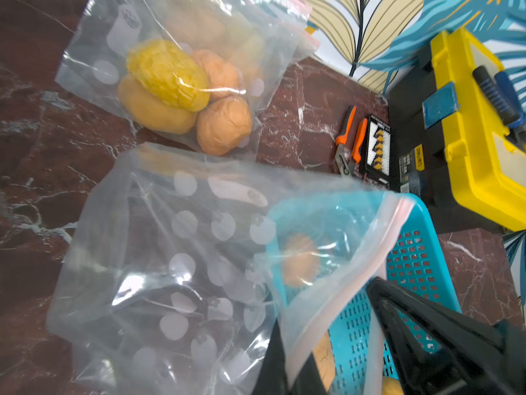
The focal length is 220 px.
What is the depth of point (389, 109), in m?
0.554
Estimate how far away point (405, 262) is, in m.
0.348
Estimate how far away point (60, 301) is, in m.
0.213
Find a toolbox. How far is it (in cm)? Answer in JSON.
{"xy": [462, 163], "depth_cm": 32.8}
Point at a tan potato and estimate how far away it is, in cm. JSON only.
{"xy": [157, 116], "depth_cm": 26.8}
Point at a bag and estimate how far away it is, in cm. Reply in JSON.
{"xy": [181, 66], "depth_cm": 23.2}
